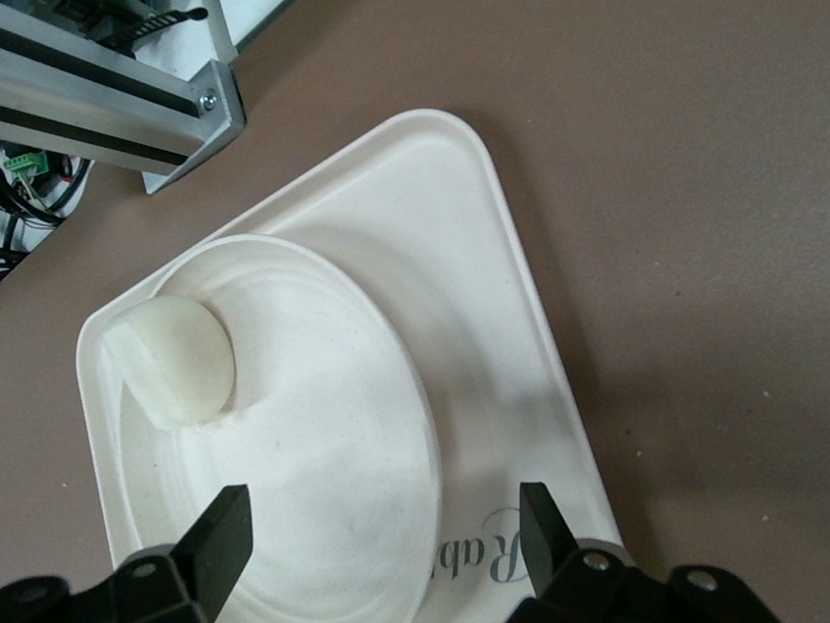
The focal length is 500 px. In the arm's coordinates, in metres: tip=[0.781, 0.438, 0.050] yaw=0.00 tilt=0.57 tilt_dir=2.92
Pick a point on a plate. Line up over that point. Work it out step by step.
Plate: at (324, 428)
Going straight down, the gripper lands at: (446, 463)
Offset right in the image ≈ -0.063 m
Offset up in the image ≈ 0.008 m
Image right, in the arm's axes = (cos(yaw), sin(yaw)) = (cos(0.00), sin(0.00)) = (1.000, 0.000)
Image up, in the arm's axes = (-sin(yaw), cos(yaw)) = (0.000, 1.000)
Move = offset right × image right + offset up × image up = -0.063 × (1.000, 0.000) + 0.008 × (0.000, 1.000) = (-0.063, 0.008) m
New position = tip + move = (0.781, 0.438) + (-0.063, 0.008) = (0.718, 0.446) m
Distance to move = √((-0.063)² + 0.008²) = 0.064 m
Lined up before the move (within 0.02 m)? 0.064 ≥ 0.02, so no
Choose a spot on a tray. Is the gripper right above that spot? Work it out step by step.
Tray: at (405, 208)
Going straight down, the gripper lands at: (446, 463)
Offset right in the image ≈ -0.016 m
Offset up in the image ≈ 0.103 m
Image right, in the arm's axes = (cos(yaw), sin(yaw)) = (cos(0.00), sin(0.00)) = (1.000, 0.000)
Image up, in the arm's axes = (-sin(yaw), cos(yaw)) = (0.000, 1.000)
Move = offset right × image right + offset up × image up = -0.016 × (1.000, 0.000) + 0.103 × (0.000, 1.000) = (-0.016, 0.103) m
New position = tip + move = (0.781, 0.438) + (-0.016, 0.103) = (0.765, 0.541) m
Distance to move = √((-0.016)² + 0.103²) = 0.104 m
Lined up (within 0.02 m)? 0.104 ≥ 0.02, so no
